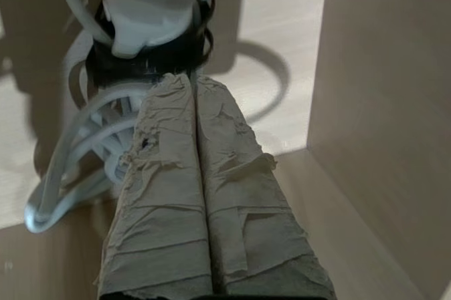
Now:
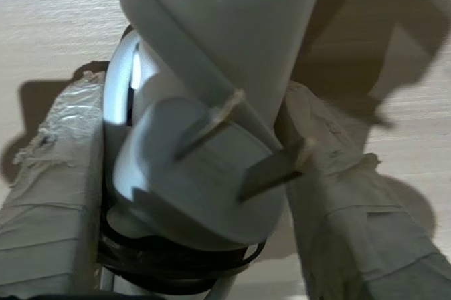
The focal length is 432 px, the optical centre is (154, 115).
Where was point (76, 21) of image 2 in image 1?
out of view
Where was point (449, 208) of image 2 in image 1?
[273, 55]
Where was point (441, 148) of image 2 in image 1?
[255, 12]
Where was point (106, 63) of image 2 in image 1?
out of view
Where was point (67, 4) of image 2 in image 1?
out of view
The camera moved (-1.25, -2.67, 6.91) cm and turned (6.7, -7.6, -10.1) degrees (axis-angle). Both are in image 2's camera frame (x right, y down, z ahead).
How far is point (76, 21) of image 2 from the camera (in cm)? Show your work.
Same point in image 1: out of view, so can't triangulate
Depth ≈ 12.0 cm
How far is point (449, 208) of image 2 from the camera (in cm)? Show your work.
Same point in image 1: (273, 55)
Lens distortion: small
Without the rotation = (273, 55) rotated by (-6.7, 7.6, 10.1) degrees = (341, 132)
Disparity in x = 341 − 449 = -108 px
Pixels from centre = 341 − 154 = 187 px
Depth = (focal length × move right − pixels from centre × move ahead) ÷ disparity = (432 × (-1.25) − 187 × 6.91) ÷ (-108) = (-540 − 1292.17) ÷ (-108) = -1832.17 ÷ (-108) = 17.0 cm
